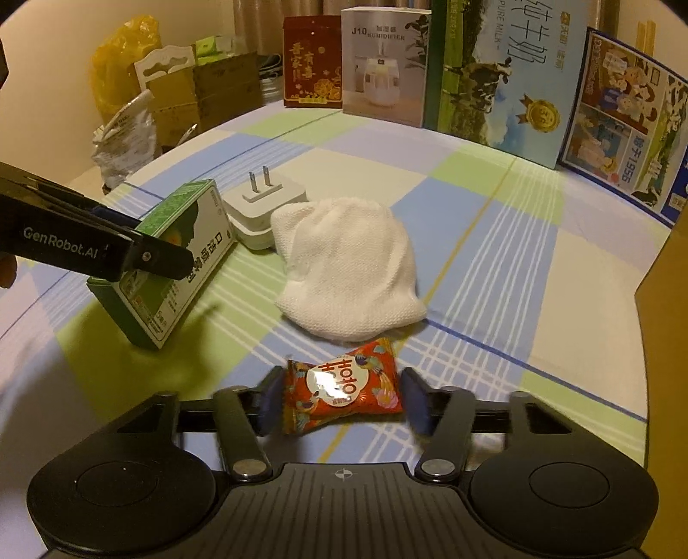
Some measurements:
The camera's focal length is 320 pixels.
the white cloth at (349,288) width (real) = 7.5 centimeters.
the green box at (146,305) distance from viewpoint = 15.8 centimeters.
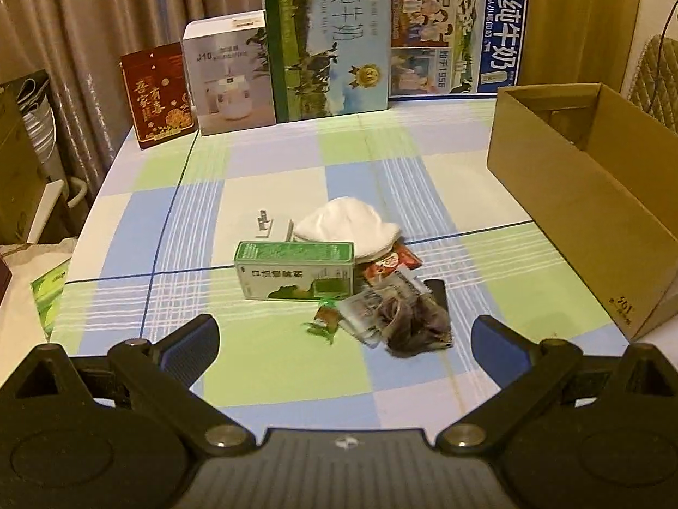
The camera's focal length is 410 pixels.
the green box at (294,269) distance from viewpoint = 37.6 centimeters.
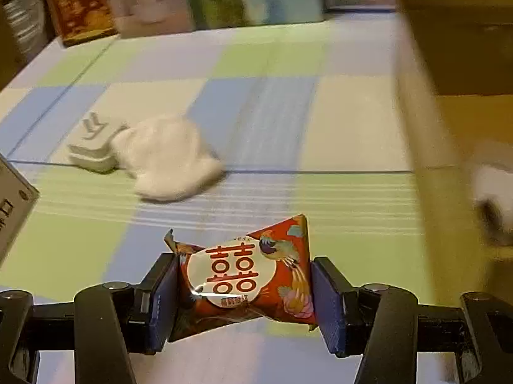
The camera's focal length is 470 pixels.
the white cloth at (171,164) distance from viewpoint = 43.2 centimeters.
